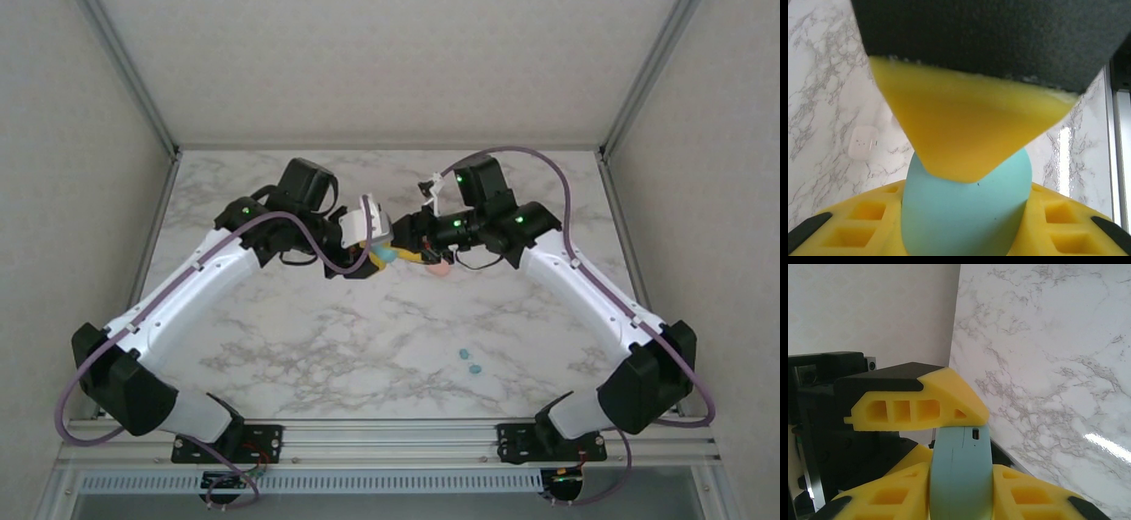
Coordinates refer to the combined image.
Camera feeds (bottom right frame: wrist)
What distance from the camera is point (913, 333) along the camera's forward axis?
0.662m

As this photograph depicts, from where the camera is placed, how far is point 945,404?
3.63 inches

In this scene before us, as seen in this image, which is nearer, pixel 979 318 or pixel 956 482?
pixel 956 482

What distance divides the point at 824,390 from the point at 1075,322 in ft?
1.128

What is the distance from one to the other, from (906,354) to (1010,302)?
37.5 centimetres

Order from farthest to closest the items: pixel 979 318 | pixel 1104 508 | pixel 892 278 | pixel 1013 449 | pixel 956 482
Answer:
pixel 892 278 → pixel 979 318 → pixel 1013 449 → pixel 1104 508 → pixel 956 482

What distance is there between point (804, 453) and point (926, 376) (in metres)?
0.070

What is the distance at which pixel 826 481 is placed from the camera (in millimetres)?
106

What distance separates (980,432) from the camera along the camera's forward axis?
0.316 ft

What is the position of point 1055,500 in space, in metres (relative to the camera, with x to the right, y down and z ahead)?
(0.028, 0.032, 0.061)

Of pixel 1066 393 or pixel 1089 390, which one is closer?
pixel 1089 390

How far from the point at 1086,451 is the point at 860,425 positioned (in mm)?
334

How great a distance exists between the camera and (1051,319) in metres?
0.353

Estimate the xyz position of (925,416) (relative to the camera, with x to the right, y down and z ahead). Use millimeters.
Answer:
(-16, 11, 96)

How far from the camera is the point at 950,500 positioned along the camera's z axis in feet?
0.253

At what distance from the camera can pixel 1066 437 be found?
0.343 metres

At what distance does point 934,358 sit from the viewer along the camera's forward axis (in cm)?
73.3

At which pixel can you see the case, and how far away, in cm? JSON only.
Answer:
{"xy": [960, 477], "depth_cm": 7.9}
